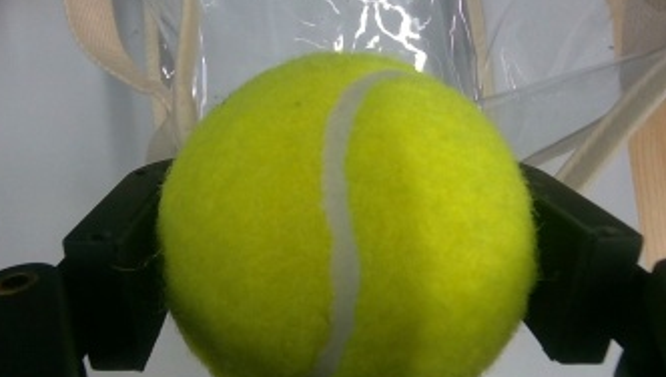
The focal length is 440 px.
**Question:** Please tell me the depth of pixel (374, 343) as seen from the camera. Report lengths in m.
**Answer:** Maybe 0.062 m.

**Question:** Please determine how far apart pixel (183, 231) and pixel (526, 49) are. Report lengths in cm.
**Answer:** About 34.3 cm.

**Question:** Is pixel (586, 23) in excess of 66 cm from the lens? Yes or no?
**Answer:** No

